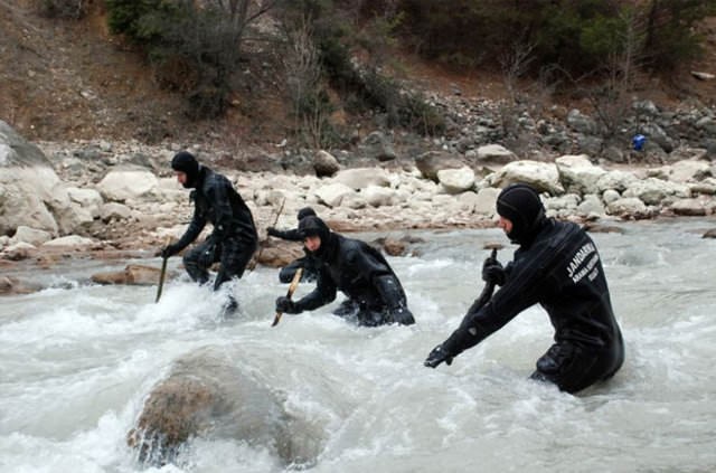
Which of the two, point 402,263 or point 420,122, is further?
point 420,122

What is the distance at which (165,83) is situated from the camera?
24000mm

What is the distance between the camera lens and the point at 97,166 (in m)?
18.0

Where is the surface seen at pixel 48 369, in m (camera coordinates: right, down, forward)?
(-2.17, 0.93, 5.76)

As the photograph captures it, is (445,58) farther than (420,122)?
Yes

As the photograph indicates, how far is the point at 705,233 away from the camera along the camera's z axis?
1172 centimetres

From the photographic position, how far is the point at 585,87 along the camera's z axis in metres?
30.5

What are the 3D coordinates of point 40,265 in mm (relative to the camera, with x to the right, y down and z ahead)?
(-4080, 374, 10578)

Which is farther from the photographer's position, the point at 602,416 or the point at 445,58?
the point at 445,58

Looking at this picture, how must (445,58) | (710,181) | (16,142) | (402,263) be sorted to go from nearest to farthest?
(402,263) < (16,142) < (710,181) < (445,58)

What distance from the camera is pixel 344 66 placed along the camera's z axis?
2578 cm

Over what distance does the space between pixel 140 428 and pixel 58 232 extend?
9.53 metres

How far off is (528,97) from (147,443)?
26743 mm

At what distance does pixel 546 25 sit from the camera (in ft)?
99.6

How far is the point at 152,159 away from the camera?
64.3ft

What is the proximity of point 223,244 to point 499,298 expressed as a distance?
3.76 metres

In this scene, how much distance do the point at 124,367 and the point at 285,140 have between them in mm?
18516

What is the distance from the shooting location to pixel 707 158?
2256 centimetres

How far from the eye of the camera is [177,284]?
8578 millimetres

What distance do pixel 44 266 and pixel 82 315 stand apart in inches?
127

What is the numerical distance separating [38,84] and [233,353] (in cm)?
2032

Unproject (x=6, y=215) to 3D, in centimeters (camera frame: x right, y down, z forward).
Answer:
(-514, -31, 1202)

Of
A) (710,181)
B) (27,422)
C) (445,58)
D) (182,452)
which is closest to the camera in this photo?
(182,452)
